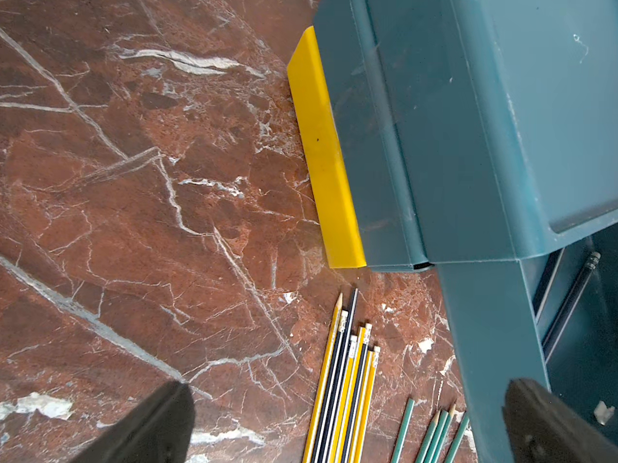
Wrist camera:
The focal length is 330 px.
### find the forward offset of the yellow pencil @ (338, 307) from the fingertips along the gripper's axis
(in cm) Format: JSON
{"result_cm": 19.3}

